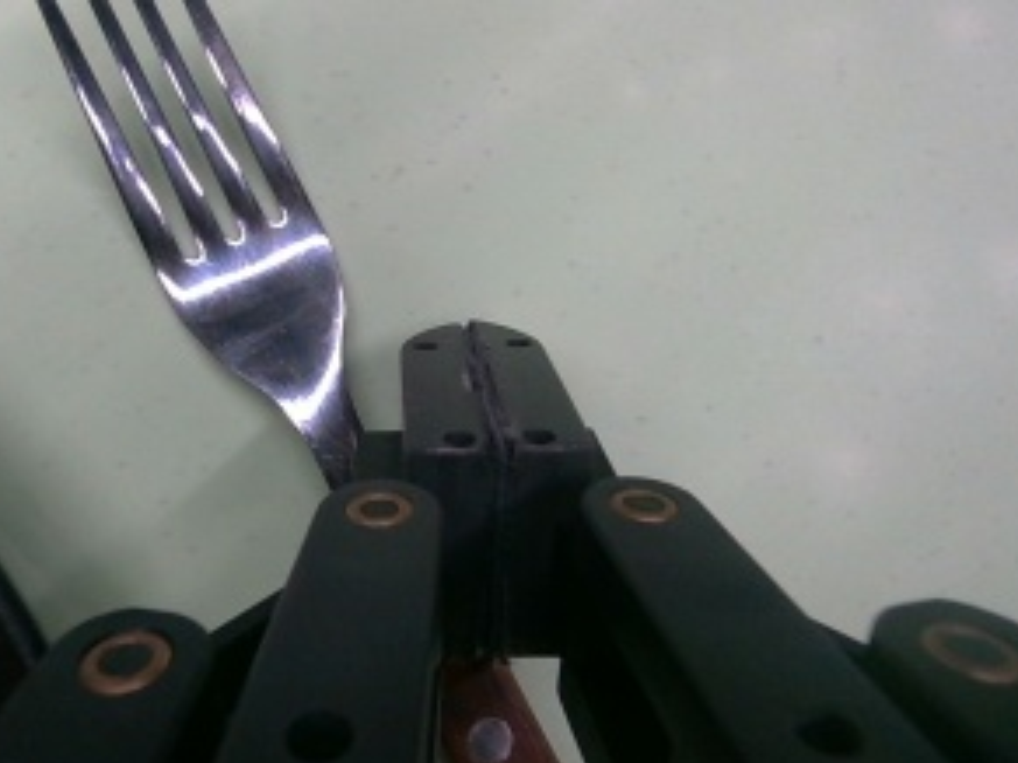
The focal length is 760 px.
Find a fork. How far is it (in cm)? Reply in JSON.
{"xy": [246, 267], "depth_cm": 11.2}
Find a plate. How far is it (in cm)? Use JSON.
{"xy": [795, 208], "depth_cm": 12.3}
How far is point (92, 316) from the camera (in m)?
0.109
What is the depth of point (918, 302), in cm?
12.3
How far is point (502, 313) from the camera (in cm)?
11.6
